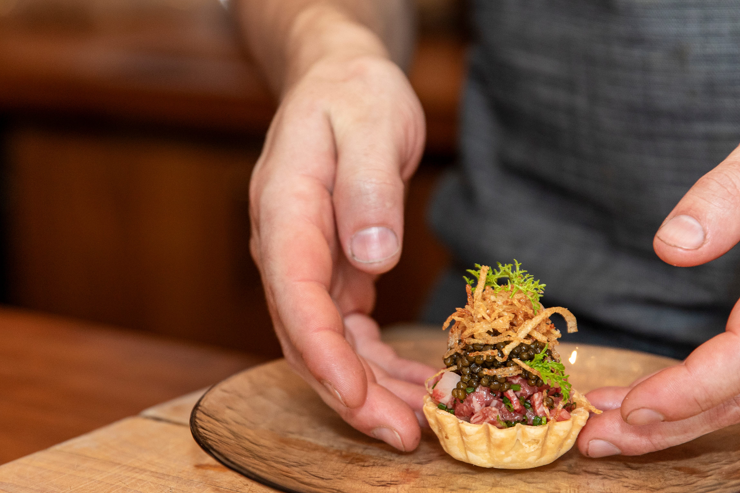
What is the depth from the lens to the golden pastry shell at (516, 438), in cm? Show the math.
Edges: (423, 410), (586, 422)
True size across the line of sight ≈ 5.2 cm
Size in the image = sqrt((586 - 423)^2 + (422 - 410)^2) = 163 px
Focal length ≈ 1940 px
Depth = focal length * true size / size in the image = 1940 * 5.2 / 163 = 61.9 cm
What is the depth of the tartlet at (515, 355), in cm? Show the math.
Edges: (517, 261), (517, 469)
True size across the line of sight ≈ 6.8 cm
Size in the image = 469 - 261 = 208 px
Depth = focal length * true size / size in the image = 1940 * 6.8 / 208 = 63.4 cm
